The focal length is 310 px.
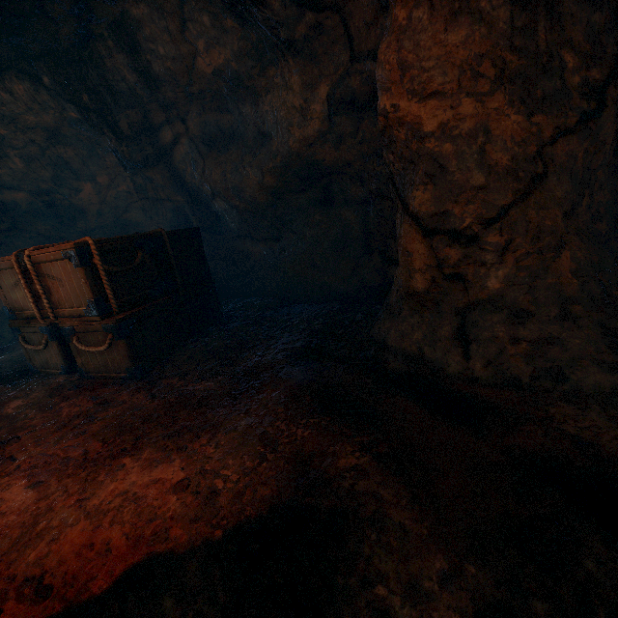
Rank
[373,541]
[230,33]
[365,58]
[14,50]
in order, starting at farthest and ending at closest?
[14,50] → [230,33] → [365,58] → [373,541]

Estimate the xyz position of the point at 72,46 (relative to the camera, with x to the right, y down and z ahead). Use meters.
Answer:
(-4.17, -4.63, 5.46)

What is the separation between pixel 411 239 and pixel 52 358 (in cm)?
499

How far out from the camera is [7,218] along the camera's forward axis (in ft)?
24.4

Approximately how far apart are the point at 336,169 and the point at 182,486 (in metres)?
5.01

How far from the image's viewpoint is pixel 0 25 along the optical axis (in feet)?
15.5

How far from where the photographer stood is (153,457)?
2.37 metres

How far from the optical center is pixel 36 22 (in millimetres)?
4836

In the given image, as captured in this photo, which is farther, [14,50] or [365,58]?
[14,50]

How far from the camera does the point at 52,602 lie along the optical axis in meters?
1.51

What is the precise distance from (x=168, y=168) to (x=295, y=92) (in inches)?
157

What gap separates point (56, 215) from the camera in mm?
8156

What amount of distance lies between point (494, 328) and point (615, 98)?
2228mm

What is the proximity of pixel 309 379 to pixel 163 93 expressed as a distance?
6.49 m

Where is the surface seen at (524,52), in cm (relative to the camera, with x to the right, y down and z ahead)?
(162, -192, 232)

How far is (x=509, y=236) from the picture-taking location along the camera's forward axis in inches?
94.8

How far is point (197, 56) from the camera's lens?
529 centimetres

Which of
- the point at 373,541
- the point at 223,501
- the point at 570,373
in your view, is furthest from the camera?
the point at 570,373

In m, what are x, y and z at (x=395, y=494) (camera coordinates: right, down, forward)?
(0.47, 1.02, 1.69)

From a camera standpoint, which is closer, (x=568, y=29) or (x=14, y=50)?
(x=568, y=29)

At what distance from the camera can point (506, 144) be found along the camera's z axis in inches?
95.7

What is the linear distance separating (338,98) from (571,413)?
15.3 feet

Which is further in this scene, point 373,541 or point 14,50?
point 14,50
